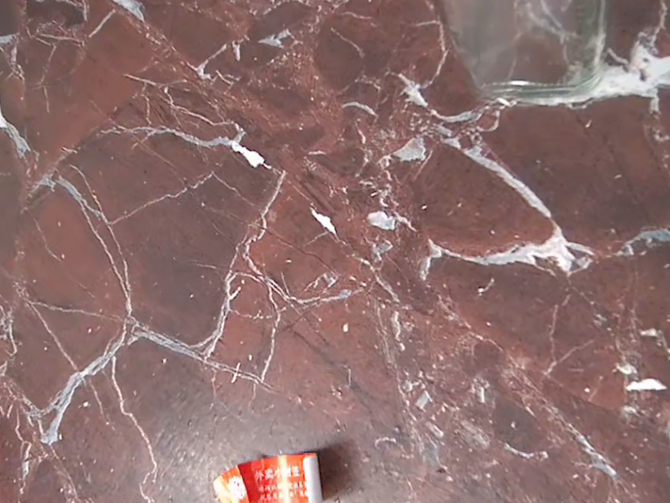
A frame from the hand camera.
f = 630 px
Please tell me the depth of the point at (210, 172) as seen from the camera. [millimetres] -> 324 millimetres
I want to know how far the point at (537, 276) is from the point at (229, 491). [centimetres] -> 16.0 centimetres
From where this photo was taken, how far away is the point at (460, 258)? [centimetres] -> 27.4 centimetres
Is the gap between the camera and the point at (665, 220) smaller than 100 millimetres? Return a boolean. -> false
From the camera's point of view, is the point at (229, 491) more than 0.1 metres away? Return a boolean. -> true
